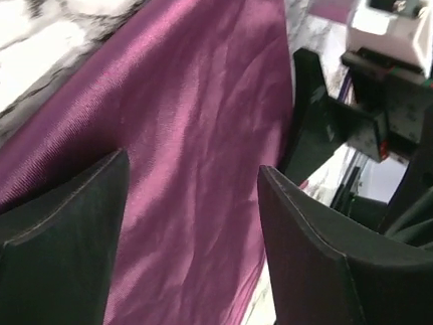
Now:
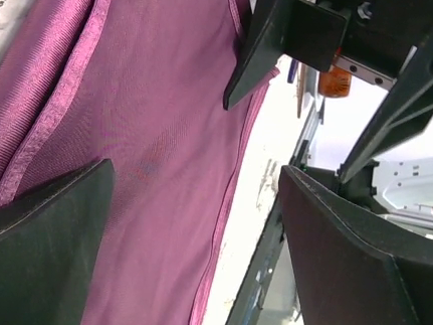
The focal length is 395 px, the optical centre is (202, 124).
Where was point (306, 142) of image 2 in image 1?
[358, 169]
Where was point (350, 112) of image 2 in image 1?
hidden
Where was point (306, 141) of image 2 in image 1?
[358, 168]
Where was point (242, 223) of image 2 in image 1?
hidden
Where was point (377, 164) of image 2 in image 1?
hidden
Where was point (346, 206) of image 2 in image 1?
on the gripper
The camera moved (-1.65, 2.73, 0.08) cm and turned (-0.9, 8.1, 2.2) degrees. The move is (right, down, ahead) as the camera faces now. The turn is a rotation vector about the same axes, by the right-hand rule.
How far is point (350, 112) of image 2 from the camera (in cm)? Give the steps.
Match in image 1: hidden, so can't triangulate
Depth by eye ≈ 91.0 cm
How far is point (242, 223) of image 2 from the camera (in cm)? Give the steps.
Match in image 1: hidden, so can't triangulate
Depth by eye ≈ 38.9 cm
